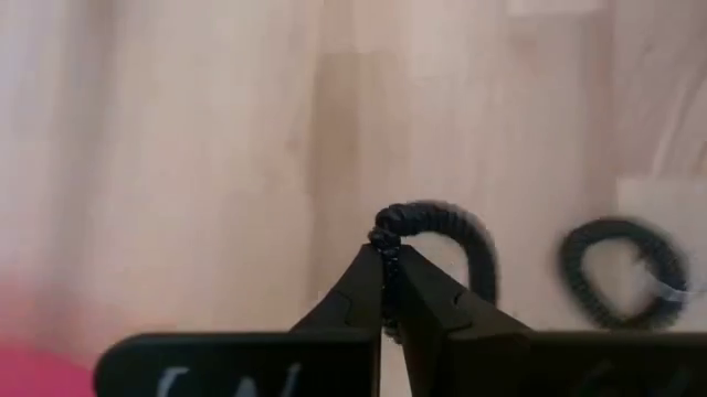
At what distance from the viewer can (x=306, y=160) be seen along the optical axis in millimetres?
174

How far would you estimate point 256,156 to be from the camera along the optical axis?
17.7 cm

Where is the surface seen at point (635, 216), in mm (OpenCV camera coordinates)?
(124, 7, 158)

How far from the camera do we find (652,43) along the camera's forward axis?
16.4 centimetres

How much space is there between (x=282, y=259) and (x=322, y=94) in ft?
0.273

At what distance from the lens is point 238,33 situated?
0.185m

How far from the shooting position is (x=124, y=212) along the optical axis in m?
0.180

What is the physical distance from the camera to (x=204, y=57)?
0.607 ft

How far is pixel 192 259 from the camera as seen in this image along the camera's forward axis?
0.573 ft

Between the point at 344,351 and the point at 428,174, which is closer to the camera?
the point at 344,351

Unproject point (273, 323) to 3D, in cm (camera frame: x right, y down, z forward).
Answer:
(-3.9, 5.7, 16.8)

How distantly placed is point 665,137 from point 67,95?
0.298 m

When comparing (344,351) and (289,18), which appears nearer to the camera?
(344,351)

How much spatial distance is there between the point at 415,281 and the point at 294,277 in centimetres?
10.1

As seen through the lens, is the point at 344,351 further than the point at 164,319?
No

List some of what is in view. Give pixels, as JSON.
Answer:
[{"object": "black spring keychain", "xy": [458, 228]}]

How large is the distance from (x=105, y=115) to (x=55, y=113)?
2.9 cm

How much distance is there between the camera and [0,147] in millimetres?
191
